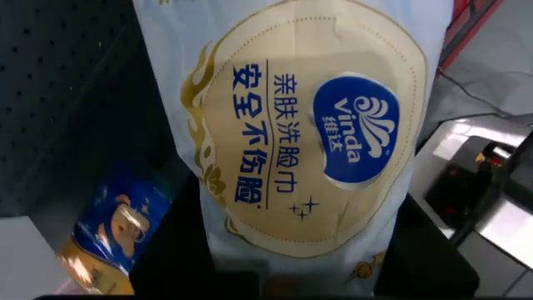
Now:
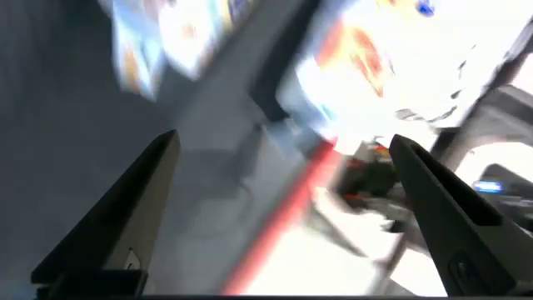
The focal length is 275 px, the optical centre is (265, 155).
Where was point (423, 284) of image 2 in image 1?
[519, 244]
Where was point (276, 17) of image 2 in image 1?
out of view
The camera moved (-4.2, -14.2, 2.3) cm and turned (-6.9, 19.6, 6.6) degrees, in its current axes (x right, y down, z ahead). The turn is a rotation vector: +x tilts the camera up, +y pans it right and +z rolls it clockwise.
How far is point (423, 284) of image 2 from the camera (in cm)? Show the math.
In image 1: (519, 244)
Lens distortion: small
With the camera's turn undone = (519, 244) rotated by (6.9, -19.6, -6.6) degrees = (384, 176)
Disparity in y = 176 - 284 = -108 px
Pixels from centre = 176 - 155 = 21 px
Depth = (focal length × move down - pixels from centre × move ahead) / disparity = (275 × (-14.2) - 21 × 2.3) / (-108) = (-3905 - 48.3) / (-108) = -3953.3 / (-108) = 36.6 cm
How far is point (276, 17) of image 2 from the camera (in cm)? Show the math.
In image 1: out of view, so can't triangulate
Estimated depth ≈ 28.5 cm
